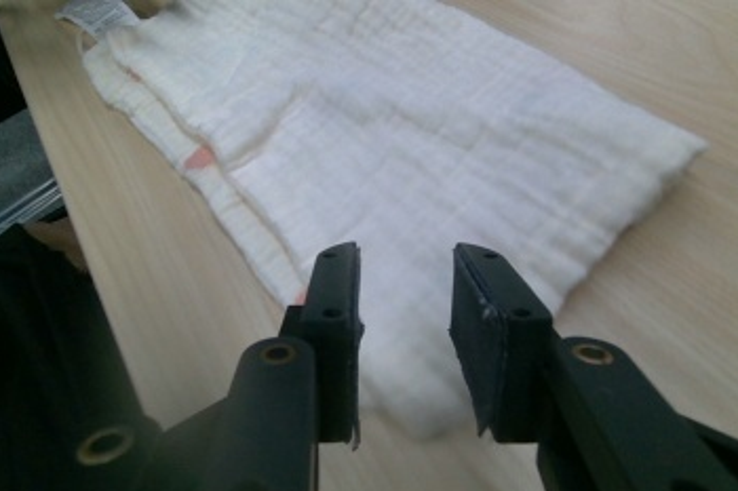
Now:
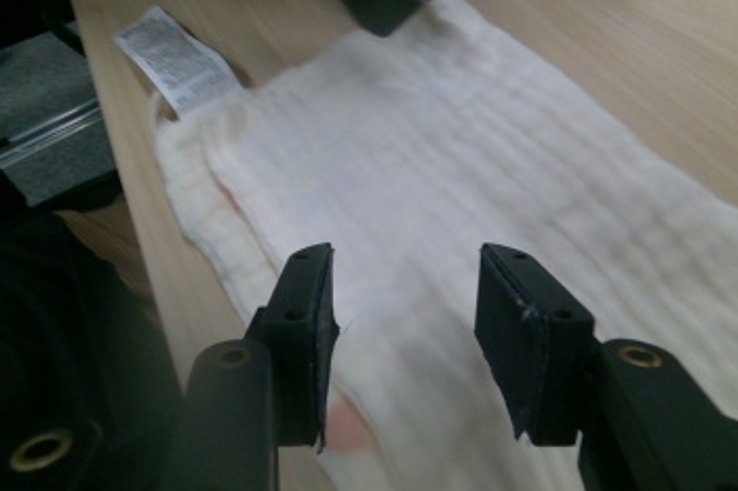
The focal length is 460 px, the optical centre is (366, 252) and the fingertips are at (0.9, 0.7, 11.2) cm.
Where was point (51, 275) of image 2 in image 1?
[12, 266]
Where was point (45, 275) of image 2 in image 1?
[7, 266]
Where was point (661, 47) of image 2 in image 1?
out of view
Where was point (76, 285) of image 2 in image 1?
[32, 268]
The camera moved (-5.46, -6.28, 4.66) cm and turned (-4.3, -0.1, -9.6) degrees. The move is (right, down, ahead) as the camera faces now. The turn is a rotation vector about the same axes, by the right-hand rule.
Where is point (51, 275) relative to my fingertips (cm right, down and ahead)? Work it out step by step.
Same point in image 1: (12, 266)
Lens distortion: small
With the camera's turn undone = (12, 266) rotated by (4.3, 0.1, 9.6) degrees = (17, 172)
Disparity in y = 172 - 275 = -103 px
Pixels from centre = 172 - 252 = -80 px
Depth = (focal length · move down - pixels from centre · move ahead) / disparity = (460 · (-6.28) - (-80) · 4.66) / (-103) = (-2888.8 - (-372.8)) / (-103) = -2516 / (-103) = 24.4 cm
Right of the camera = (x - centre x) · depth / focal length = (51 - 366) · 24.4 / 460 = -16.7 cm
Down from the camera = (y - centre y) · depth / focal length = (275 - 252) · 24.4 / 460 = 1.2 cm
Offset = (right, down, depth) - fingertips = (-16.7, 1.2, 24.4) - (0.9, 0.7, 11.2) = (-17.6, 0.5, 13.2) cm
Is that point where the fingertips would close? no
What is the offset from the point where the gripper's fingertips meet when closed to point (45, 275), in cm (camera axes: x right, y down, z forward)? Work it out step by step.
Same point in image 1: (7, 266)
Lens distortion: small
With the camera's turn undone = (7, 266) rotated by (4.3, 0.1, 9.6) degrees = (12, 171)
Disparity in y = 171 - 275 = -104 px
Pixels from centre = 171 - 252 = -81 px
Depth = (focal length · move down - pixels from centre · move ahead) / disparity = (460 · (-6.28) - (-81) · 4.66) / (-104) = (-2888.8 - (-377.46)) / (-104) = -2511.34 / (-104) = 24.1 cm
Right of the camera ≈ -17.0 cm
Down from the camera ≈ 1.2 cm
Offset = (right, down, depth) - fingertips = (-17.0, 1.2, 24.1) - (0.9, 0.7, 11.2) = (-17.9, 0.5, 12.9) cm
Is that point where the fingertips would close? no
